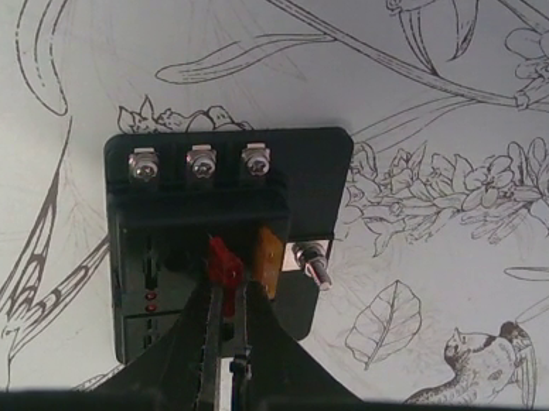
Please report the distance between the lens and pixel (167, 180). [meters]
Answer:
~0.15 metres
For the log: distance between the small red fuse at (225, 263) and pixel (188, 141)? [meters]
Answer:
~0.03 metres
For this image, determine the depth of the small red fuse at (225, 263). [meters]
Answer:
~0.14 metres
delta depth pixel (370, 201) vs the orange fuse at (268, 257)? [meters]
Answer:
~0.03 metres
What's the camera depth reading for pixel (304, 110)? [meters]
Answer:
~0.16 metres
Give me the direct distance from pixel (304, 110) to the fuse box at (203, 239). [meters]
Answer:
~0.05 metres
Could you estimate how far the fuse box at (203, 239) is from the camera? [meters]
Answer:
~0.15 metres
